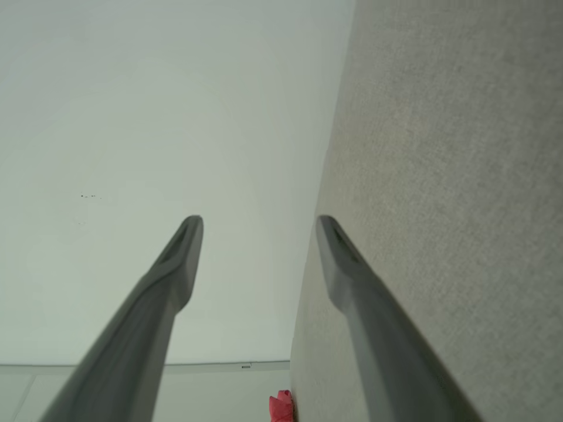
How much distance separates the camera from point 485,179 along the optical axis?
5.71 inches

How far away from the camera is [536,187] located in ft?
0.40

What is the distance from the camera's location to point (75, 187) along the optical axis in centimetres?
55.4

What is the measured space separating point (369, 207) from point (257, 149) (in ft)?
1.20

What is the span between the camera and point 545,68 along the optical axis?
117mm

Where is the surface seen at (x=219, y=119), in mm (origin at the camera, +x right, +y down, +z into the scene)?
(-119, -174, 530)

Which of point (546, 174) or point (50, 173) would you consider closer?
point (546, 174)

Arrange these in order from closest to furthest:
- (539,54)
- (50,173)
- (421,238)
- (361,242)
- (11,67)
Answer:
(539,54), (421,238), (361,242), (11,67), (50,173)

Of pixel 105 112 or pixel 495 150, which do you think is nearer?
pixel 495 150

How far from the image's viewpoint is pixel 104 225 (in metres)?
0.61

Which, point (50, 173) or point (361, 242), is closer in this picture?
point (361, 242)

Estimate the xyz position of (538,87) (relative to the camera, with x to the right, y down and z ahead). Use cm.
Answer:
(10.5, -5.1, 12.0)

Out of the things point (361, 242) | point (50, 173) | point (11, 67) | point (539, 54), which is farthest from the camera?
point (50, 173)

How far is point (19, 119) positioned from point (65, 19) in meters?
0.21

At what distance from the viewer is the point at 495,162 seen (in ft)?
0.46

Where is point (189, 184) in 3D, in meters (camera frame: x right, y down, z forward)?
(-0.193, -0.056, 0.585)

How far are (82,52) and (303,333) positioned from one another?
0.60m

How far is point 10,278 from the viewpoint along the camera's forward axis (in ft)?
2.06

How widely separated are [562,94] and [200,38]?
49.7 cm

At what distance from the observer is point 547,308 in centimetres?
12.0

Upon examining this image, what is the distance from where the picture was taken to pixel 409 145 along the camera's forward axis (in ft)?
0.65

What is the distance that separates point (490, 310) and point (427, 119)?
0.11 metres

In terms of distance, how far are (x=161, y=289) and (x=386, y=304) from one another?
59 mm
